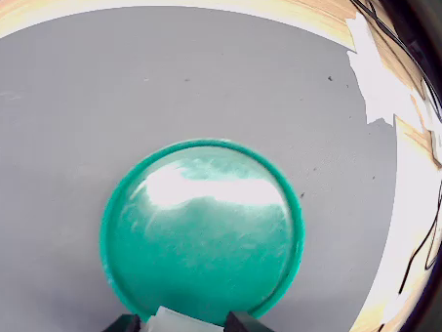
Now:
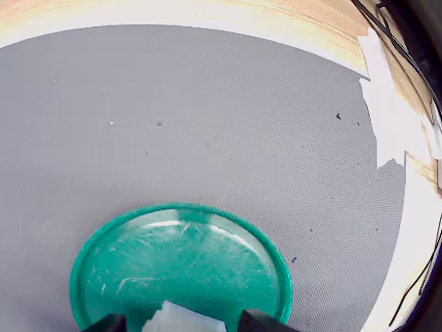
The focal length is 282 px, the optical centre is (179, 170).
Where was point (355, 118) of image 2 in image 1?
[345, 81]
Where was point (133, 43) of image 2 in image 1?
[160, 20]
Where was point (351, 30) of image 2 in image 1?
[340, 14]
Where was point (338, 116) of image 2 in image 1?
[329, 78]
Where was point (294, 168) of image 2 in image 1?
[295, 116]
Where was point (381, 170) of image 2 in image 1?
[371, 125]
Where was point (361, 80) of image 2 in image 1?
[348, 52]
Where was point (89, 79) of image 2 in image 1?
[124, 48]
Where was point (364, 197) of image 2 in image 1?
[358, 146]
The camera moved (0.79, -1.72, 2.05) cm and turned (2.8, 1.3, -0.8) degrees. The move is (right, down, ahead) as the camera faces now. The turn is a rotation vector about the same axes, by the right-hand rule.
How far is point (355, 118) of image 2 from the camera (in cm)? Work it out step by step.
Match in image 1: (345, 81)
Lens distortion: too large to triangulate
Estimated depth ≈ 9.2 cm
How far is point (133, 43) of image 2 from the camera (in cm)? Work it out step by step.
Match in image 1: (160, 20)
Lens distortion: too large to triangulate
Estimated depth ≈ 10.1 cm
